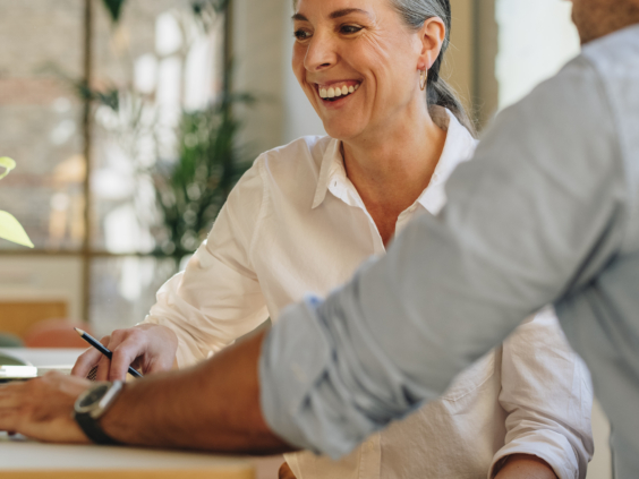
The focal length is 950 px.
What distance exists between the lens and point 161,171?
5.74 meters

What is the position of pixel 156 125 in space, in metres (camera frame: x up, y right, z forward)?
(0.71, -1.00, 5.80)

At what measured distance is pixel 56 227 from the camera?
241 inches

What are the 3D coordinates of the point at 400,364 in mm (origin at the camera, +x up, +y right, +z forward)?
(-95, 62, 725)

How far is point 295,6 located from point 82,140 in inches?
181

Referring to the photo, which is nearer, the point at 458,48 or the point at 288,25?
the point at 458,48

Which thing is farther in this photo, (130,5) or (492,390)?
(130,5)

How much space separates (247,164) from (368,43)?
4.12m

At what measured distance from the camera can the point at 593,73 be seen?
702mm

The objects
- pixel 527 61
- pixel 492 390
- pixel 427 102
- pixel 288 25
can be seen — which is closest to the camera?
pixel 492 390

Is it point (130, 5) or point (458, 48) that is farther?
point (130, 5)

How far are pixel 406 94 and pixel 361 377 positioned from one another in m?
1.03

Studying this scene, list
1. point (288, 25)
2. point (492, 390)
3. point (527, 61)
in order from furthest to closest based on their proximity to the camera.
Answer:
point (288, 25) → point (527, 61) → point (492, 390)

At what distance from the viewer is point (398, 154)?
5.46 ft

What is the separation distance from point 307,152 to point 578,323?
1.01m

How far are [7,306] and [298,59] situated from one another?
3.56 m

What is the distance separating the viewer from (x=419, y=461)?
1.50 meters

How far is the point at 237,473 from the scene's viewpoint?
72 cm

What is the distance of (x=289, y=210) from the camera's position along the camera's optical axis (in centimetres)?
165

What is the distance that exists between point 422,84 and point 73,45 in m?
4.86

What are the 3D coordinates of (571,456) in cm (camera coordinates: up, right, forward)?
(-31, 35, 134)

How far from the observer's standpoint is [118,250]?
20.2 ft

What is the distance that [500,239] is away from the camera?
27.2 inches
